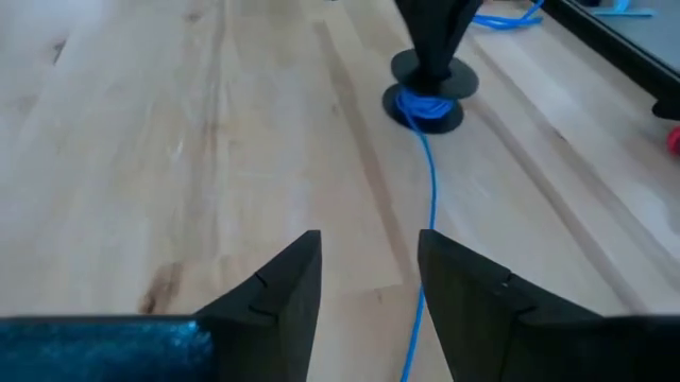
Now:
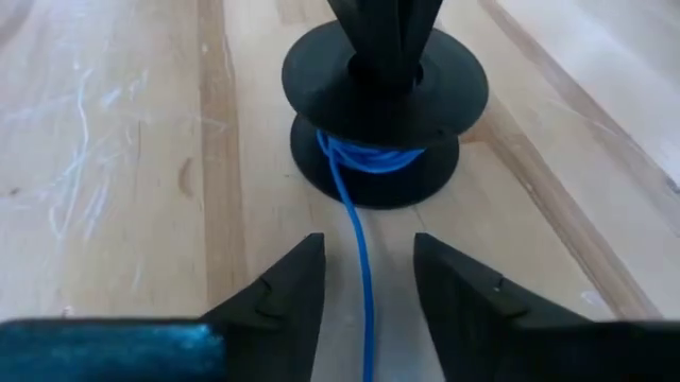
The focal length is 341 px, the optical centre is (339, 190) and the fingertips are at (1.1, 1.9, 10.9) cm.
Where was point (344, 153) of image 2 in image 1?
[413, 108]
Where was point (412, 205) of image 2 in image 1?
[446, 133]
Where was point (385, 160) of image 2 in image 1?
[432, 112]
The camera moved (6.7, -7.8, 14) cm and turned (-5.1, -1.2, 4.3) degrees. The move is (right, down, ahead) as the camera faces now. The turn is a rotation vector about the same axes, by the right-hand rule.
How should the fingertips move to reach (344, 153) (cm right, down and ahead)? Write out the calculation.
Match in image 1: (413, 108)
Lens distortion: small
With the camera's turn undone = (413, 108) rotated by (5.1, 1.2, -4.3) degrees = (415, 69)
Parallax in y = 69 − 153 = -84 px
Pixels from centre = 69 − 190 = -121 px
Depth = (focal length × move down − pixels from centre × move ahead) / parallax = (341 × (-7.8) − (-121) × 14) / (-84) = (-2659.8 − (-1694)) / (-84) = -965.8 / (-84) = 11.5 cm
Right of the camera = (x − centre x) × depth / focal length = (344 − 339) × 11.5 / 341 = 0.2 cm
Down from the camera = (y − centre y) × depth / focal length = (153 − 190) × 11.5 / 341 = -1.2 cm
From the fingertips = (right, down, depth) − fingertips = (0.2, -1.2, 11.5) − (1.1, 1.9, 10.9) = (-0.9, -3.1, 0.6) cm
If I closed now, would that point be between the fingertips? no
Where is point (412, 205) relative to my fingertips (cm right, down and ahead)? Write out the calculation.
Match in image 1: (446, 133)
Lens distortion: small
With the camera's turn undone = (446, 133) rotated by (5.1, 1.2, -4.3) degrees = (450, 92)
Parallax in y = 92 − 205 = -113 px
Pixels from centre = 92 − 190 = -98 px
Depth = (focal length × move down − pixels from centre × move ahead) / parallax = (341 × (-7.8) − (-98) × 14) / (-113) = (-2659.8 − (-1372)) / (-113) = -1287.8 / (-113) = 11.4 cm
Right of the camera = (x − centre x) × depth / focal length = (412 − 339) × 11.4 / 341 = 2.4 cm
Down from the camera = (y − centre y) × depth / focal length = (205 − 190) × 11.4 / 341 = 0.5 cm
From the fingertips = (right, down, depth) − fingertips = (2.4, 0.5, 11.4) − (1.1, 1.9, 10.9) = (1.3, -1.4, 0.5) cm
If I closed now, would that point be between the fingertips? maybe
